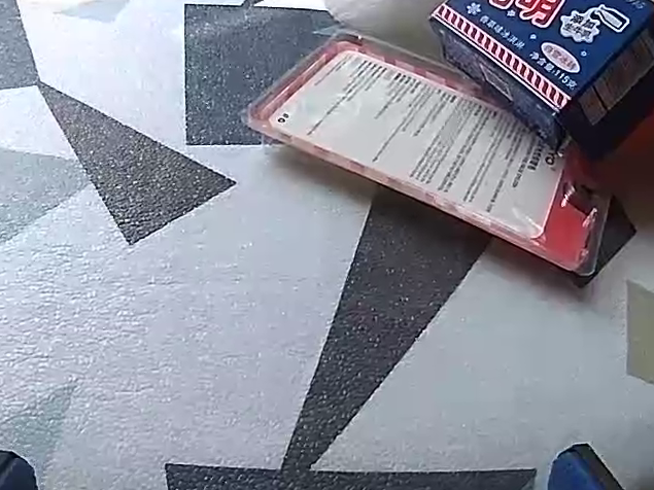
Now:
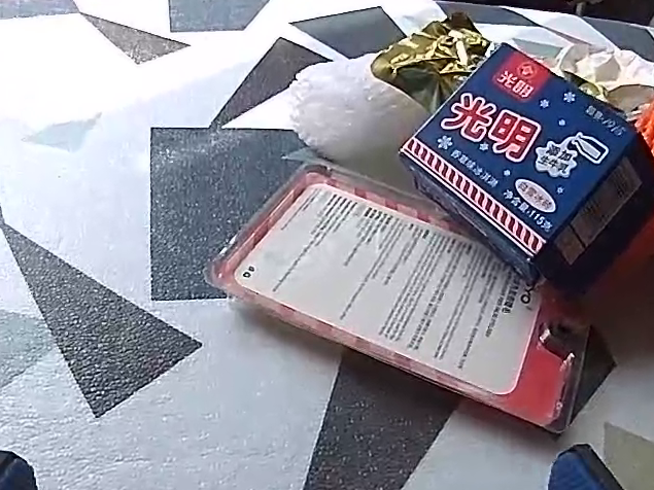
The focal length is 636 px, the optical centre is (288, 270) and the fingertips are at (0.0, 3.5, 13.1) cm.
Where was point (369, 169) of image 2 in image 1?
[398, 40]
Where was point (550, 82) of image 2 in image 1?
out of view
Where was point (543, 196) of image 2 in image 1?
[568, 58]
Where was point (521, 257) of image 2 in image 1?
[547, 114]
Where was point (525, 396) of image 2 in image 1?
[552, 242]
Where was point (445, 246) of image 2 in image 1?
[472, 110]
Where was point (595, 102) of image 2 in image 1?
out of view
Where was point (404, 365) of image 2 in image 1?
[435, 203]
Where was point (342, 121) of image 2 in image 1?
out of view
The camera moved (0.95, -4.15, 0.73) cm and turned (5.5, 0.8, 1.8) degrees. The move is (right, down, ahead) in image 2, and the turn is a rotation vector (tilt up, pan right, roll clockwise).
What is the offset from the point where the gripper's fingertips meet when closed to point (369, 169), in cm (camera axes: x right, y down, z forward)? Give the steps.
Same point in image 1: (398, 40)
Lens distortion: too large to triangulate
Depth ≈ 34.0 cm
Right of the camera = (x - centre x) · depth / focal length = (369 - 288) · 34.0 / 636 = 4.3 cm
Down from the camera = (y - centre y) · depth / focal length = (169 - 270) · 34.0 / 636 = -5.4 cm
Offset = (right, down, depth) - fingertips = (4.3, -5.4, 34.0) - (0.0, 3.5, 13.1) = (4.3, -8.9, 20.9) cm
Between the fingers? no
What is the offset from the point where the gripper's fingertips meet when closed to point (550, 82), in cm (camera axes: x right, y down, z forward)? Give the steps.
Same point in image 1: out of view, so can't triangulate
Depth ≈ 26.5 cm
Right of the camera ≈ 12.0 cm
Down from the camera ≈ -8.6 cm
Offset = (right, down, depth) - fingertips = (12.0, -8.6, 26.5) - (0.0, 3.5, 13.1) = (12.0, -12.1, 13.4) cm
Between the fingers? no
